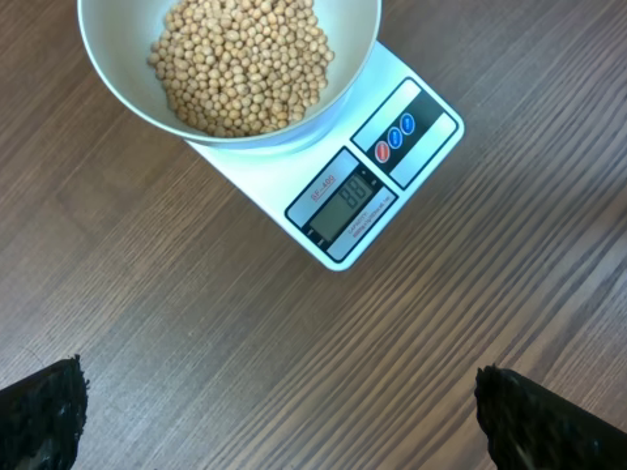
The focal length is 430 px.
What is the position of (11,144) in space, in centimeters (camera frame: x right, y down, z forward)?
(-23.6, -7.1, 31.7)

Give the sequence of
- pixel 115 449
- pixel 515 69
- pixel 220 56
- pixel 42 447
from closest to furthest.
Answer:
pixel 42 447
pixel 220 56
pixel 115 449
pixel 515 69

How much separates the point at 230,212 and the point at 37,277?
0.154 metres

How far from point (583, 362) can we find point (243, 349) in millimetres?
254

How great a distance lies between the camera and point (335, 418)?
30.9 cm

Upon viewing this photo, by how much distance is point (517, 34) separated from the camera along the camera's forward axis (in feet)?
1.146

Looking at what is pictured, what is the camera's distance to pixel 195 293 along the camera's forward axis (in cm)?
31.2

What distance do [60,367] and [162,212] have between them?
0.806 feet

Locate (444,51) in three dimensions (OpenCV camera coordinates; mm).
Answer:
(105, -147, 344)

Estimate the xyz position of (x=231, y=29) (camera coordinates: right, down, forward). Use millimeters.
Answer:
(-54, -137, 278)

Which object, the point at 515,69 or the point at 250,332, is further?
the point at 515,69

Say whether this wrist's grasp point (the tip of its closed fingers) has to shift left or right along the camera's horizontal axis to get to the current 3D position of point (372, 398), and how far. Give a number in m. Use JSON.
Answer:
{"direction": "right", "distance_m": 0.049}

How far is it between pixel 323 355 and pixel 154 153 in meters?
0.200

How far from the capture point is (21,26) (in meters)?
0.328

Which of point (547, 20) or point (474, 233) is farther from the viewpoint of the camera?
point (547, 20)

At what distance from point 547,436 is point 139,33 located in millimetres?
302

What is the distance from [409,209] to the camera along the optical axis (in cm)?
32.8

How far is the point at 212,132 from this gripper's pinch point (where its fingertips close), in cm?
21.6

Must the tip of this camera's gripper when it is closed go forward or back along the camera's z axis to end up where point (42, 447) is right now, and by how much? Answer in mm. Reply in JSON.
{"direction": "back", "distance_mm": 17}

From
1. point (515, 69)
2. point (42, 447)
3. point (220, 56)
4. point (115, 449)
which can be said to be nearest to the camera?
point (42, 447)

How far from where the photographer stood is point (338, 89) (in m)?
0.265

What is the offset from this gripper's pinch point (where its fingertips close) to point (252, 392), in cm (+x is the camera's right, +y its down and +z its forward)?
(-3.9, 8.1, 21.2)

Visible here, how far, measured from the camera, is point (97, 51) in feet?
0.742

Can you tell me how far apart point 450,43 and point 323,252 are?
0.656 feet

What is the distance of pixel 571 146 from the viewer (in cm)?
34.1

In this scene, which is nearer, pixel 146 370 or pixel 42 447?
pixel 42 447

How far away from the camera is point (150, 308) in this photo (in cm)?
30.9
